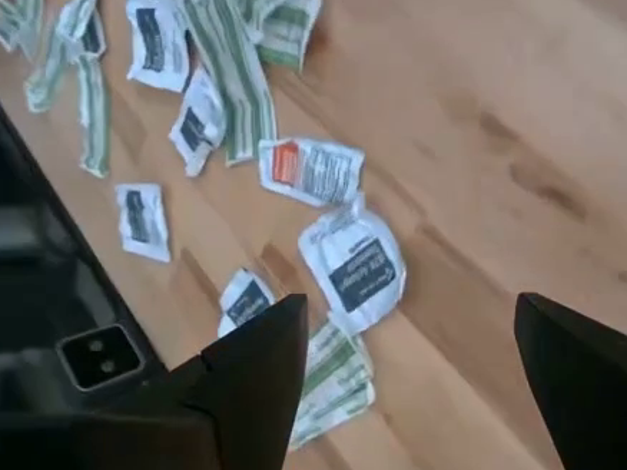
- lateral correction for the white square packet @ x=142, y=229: left
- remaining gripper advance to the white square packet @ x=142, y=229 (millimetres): 199
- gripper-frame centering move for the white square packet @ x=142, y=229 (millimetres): left: 170 / down: 55
